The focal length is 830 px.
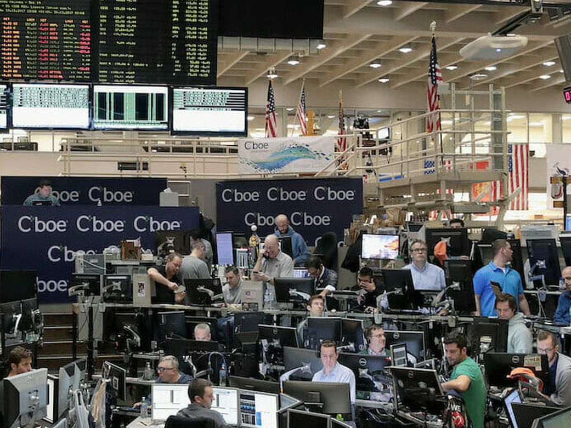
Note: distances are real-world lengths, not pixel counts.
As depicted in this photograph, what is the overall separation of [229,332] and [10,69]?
13.7ft

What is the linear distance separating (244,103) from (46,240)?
4.47 m

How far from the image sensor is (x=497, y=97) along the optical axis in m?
26.8

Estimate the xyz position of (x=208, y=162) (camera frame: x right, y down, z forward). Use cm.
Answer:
(-193, -128, 2066)

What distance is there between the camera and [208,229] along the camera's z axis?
13887 mm

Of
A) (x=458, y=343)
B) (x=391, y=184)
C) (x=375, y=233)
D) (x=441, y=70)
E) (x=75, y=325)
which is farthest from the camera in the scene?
(x=441, y=70)

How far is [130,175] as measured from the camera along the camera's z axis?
61.4ft

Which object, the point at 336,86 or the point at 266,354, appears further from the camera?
the point at 336,86

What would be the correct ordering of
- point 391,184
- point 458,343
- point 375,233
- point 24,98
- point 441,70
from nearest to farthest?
point 458,343, point 24,98, point 375,233, point 391,184, point 441,70

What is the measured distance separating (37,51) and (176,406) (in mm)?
3864

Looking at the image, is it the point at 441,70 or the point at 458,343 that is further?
the point at 441,70

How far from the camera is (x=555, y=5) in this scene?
20.0ft

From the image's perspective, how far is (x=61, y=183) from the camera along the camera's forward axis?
1465cm

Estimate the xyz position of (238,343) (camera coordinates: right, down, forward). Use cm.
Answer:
(-56, 152, 978)

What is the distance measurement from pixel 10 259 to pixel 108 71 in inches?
209

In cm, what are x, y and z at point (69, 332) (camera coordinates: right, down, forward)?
(-325, 179, 1232)

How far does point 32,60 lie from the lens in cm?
834

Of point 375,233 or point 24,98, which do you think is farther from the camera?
point 375,233

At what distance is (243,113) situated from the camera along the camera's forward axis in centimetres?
1034

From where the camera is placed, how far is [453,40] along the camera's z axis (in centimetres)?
2014

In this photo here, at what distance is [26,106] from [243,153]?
7894 mm

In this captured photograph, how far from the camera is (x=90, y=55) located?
8.43 meters

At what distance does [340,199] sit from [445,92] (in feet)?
10.0
